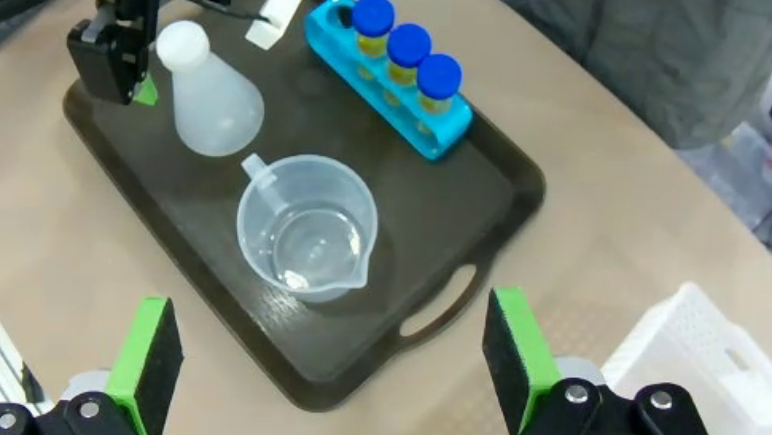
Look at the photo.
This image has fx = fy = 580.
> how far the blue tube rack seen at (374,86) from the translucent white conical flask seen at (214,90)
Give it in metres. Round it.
0.15 m
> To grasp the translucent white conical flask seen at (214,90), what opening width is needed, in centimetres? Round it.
6 cm
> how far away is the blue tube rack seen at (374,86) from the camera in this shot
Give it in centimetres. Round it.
52 cm
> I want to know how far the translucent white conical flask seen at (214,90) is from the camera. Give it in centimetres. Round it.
45 cm
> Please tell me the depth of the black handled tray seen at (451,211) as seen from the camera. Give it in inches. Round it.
20 in
